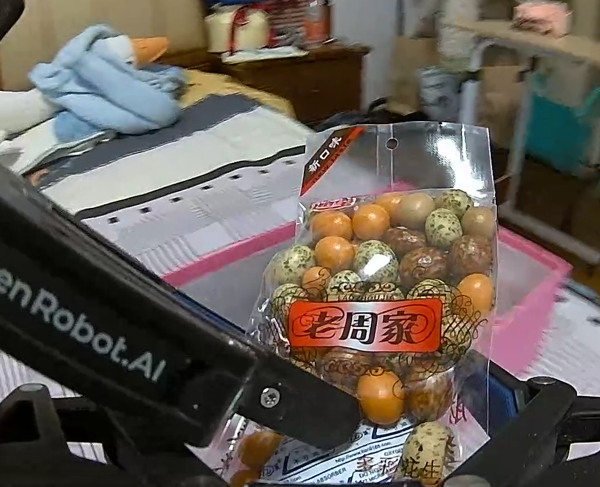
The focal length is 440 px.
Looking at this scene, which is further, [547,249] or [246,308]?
[547,249]

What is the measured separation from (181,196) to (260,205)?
0.141 meters

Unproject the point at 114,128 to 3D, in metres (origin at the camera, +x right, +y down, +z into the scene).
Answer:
(-0.402, -0.249, 0.894)

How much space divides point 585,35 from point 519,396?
177.2cm

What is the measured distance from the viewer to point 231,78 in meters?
1.203

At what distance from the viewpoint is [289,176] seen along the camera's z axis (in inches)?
28.62

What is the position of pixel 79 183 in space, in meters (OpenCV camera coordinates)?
(-0.405, -0.112, 0.755)

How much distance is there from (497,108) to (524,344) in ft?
4.158

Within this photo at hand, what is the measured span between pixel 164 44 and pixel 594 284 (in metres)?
1.330

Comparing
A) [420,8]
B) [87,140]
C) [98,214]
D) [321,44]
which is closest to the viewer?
[98,214]

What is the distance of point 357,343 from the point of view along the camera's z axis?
129 millimetres

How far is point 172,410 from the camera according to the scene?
0.250 ft

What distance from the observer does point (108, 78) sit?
0.865 m

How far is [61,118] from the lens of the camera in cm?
85.3

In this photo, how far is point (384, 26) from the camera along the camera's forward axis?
1.740m

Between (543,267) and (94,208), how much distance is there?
2.104 ft

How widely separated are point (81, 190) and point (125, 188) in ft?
0.294

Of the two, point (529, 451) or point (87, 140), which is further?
point (87, 140)

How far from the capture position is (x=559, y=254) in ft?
3.958

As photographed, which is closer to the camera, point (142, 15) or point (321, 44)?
point (142, 15)

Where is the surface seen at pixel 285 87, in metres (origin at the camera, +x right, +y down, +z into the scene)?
(-0.045, -0.445, 1.232)

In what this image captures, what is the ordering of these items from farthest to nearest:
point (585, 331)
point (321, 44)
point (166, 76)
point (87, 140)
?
point (321, 44), point (166, 76), point (87, 140), point (585, 331)

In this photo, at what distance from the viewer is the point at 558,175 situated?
4.319 ft
